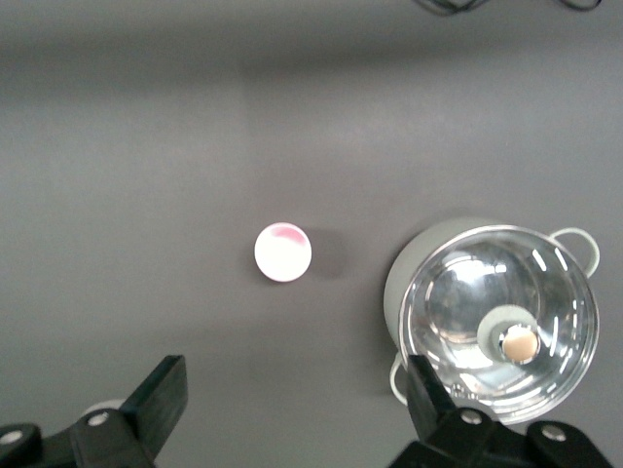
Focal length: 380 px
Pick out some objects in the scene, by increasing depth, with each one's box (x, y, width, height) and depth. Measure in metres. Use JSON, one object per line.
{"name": "glass pot lid", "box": [399, 226, 199, 197], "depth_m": 0.412}
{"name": "white pot", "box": [384, 217, 216, 205], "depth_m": 0.487}

